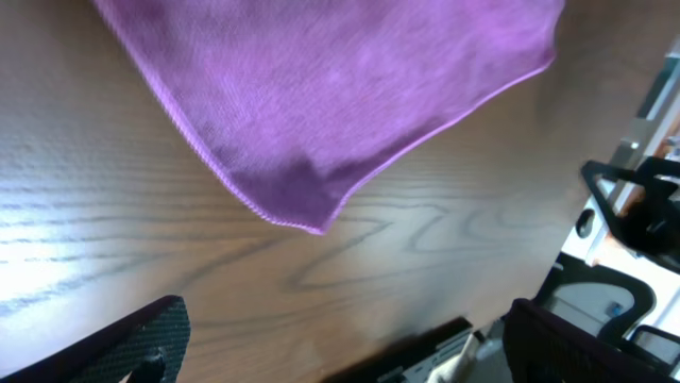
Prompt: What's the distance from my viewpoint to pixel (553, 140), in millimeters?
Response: 478

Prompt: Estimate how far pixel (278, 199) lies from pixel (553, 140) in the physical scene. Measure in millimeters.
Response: 428

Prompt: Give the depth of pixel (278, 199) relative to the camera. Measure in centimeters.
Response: 22.2

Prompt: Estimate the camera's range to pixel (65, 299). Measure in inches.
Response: 6.9

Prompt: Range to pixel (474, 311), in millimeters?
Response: 585

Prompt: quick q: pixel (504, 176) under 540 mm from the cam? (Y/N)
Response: Y.

